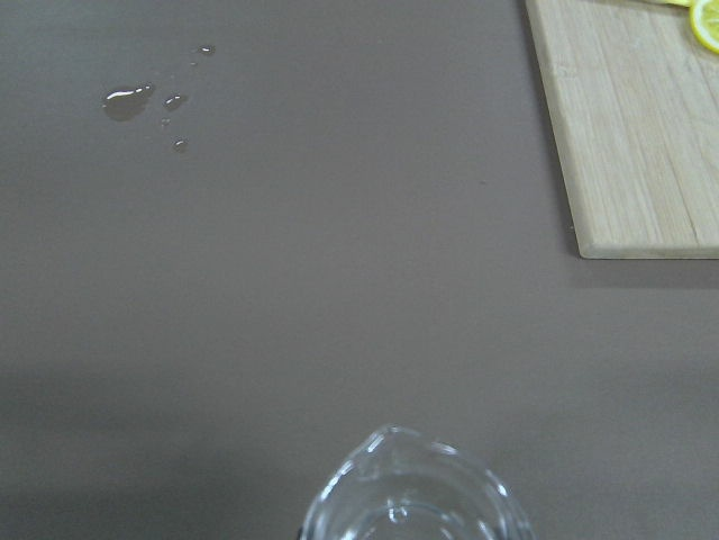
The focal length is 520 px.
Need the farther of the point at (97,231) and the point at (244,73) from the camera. point at (244,73)
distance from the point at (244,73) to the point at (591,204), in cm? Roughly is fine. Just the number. 26
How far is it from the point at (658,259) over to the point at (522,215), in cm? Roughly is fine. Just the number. 8
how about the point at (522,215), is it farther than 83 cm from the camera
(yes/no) No.
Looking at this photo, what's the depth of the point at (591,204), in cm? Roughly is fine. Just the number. 32
